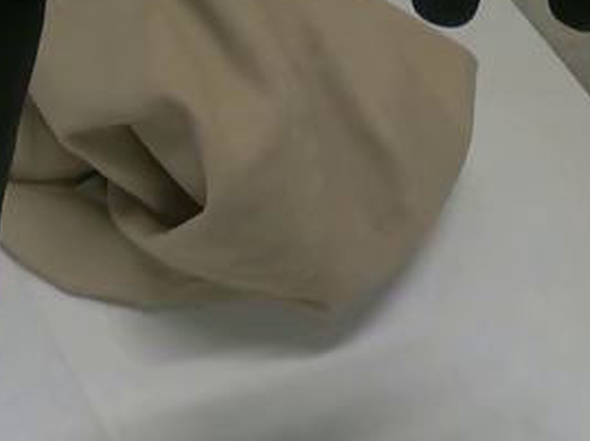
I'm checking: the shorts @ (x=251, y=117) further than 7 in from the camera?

yes

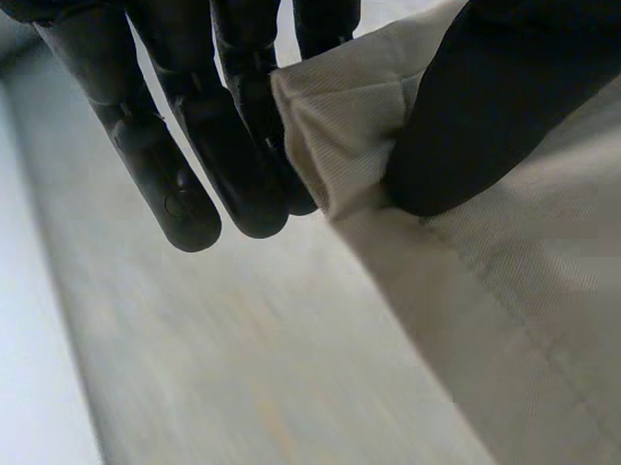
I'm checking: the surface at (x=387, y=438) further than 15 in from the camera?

yes

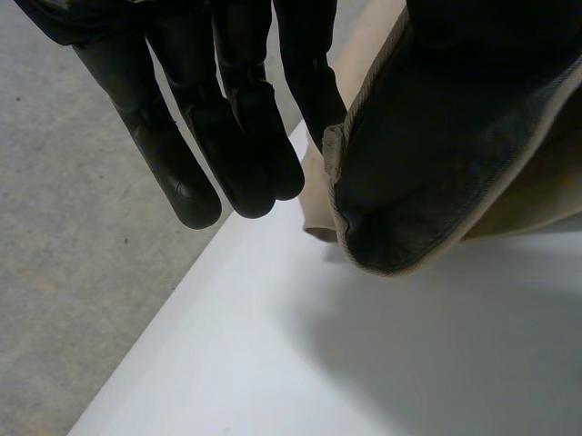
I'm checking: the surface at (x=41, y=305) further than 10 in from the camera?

yes

